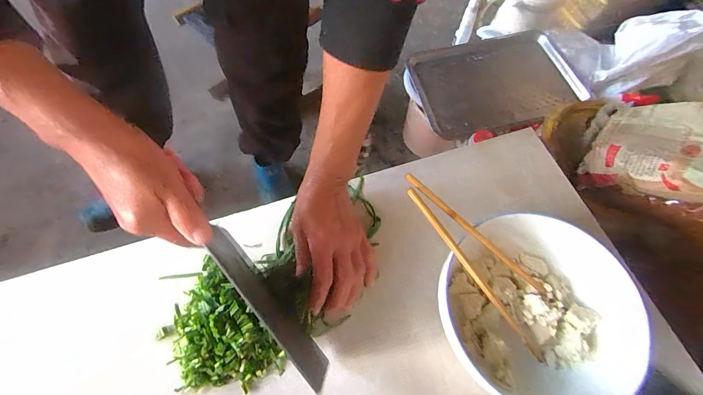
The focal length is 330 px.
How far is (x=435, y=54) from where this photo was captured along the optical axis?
84.3cm

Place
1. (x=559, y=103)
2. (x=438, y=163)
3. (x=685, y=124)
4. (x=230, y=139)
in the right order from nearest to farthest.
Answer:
(x=438, y=163) < (x=685, y=124) < (x=559, y=103) < (x=230, y=139)

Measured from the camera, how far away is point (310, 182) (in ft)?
1.211

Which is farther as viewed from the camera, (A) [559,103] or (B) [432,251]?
(A) [559,103]

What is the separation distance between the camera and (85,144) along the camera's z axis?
0.814 ft

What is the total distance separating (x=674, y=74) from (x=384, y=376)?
92.1cm

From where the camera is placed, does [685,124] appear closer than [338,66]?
No

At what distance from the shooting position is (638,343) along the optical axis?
1.018 feet

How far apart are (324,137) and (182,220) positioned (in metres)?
0.160

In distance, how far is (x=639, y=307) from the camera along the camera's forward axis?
1.027ft

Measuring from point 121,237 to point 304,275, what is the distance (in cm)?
68.7

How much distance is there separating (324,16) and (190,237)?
22.4cm

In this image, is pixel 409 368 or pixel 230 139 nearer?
pixel 409 368

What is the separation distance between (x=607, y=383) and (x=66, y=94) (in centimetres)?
52.1

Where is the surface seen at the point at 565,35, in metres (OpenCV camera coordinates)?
(0.519, -0.393, 0.812)

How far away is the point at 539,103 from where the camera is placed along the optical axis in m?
0.737

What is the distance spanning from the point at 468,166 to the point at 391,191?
121mm

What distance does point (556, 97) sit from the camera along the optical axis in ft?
2.381

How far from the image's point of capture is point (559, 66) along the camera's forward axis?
766mm

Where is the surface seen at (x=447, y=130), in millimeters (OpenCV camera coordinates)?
(215, -150, 752)

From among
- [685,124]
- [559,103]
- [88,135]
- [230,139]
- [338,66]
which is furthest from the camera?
[230,139]

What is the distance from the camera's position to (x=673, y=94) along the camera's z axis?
0.762 m

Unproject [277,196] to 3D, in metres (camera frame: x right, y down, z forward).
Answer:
(-0.182, -0.002, 0.825)
